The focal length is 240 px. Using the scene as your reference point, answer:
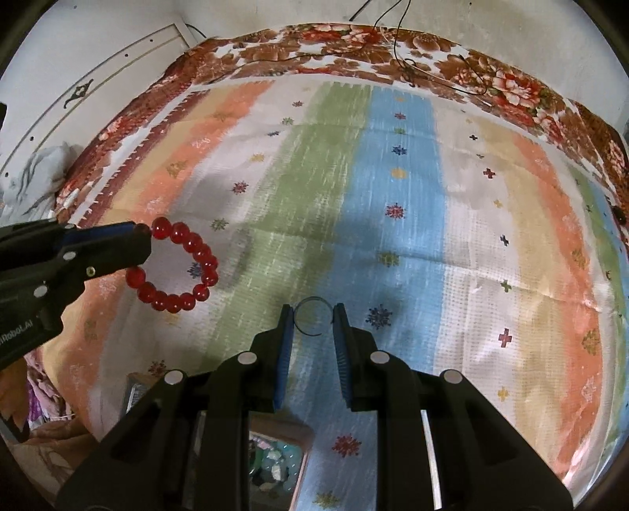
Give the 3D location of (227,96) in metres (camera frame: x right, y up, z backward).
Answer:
(-0.198, 0.358, -0.437)

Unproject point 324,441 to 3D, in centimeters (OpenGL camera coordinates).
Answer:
(0.8, -15.2, -15.3)

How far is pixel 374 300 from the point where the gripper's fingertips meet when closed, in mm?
96

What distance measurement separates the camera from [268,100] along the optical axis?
1.318 ft

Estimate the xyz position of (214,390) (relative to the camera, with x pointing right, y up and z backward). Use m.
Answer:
(-0.031, -0.042, -0.061)

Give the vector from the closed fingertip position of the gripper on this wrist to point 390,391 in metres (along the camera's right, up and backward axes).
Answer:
(0.022, -0.005, 0.067)

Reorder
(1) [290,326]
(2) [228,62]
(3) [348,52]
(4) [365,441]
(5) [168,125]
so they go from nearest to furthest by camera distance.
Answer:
1. (1) [290,326]
2. (4) [365,441]
3. (5) [168,125]
4. (3) [348,52]
5. (2) [228,62]

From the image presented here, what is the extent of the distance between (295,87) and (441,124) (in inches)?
12.04

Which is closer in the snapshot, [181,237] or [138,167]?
[181,237]

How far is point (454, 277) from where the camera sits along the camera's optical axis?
8.32 inches

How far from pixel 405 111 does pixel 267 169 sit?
0.914 feet

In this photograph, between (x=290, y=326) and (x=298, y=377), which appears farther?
(x=298, y=377)

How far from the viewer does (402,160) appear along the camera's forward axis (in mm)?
292

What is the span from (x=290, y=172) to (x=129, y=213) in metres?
0.260

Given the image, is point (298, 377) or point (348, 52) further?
point (348, 52)

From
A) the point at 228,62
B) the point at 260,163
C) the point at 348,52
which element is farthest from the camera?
the point at 228,62

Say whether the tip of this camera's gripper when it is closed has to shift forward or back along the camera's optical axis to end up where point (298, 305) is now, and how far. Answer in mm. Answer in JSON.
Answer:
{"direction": "forward", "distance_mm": 85}

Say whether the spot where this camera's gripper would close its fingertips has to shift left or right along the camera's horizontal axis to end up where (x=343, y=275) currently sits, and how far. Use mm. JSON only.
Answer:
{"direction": "right", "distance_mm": 26}

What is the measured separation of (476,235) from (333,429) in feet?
0.803

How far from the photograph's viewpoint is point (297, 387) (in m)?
0.180

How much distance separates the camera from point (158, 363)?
187 millimetres

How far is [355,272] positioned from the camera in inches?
8.82

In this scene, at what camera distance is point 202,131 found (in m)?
0.368

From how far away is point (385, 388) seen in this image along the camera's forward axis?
66 mm

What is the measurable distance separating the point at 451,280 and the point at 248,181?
0.864 feet

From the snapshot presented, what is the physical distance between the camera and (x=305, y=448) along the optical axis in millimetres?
104

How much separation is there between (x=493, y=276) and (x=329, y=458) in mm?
238
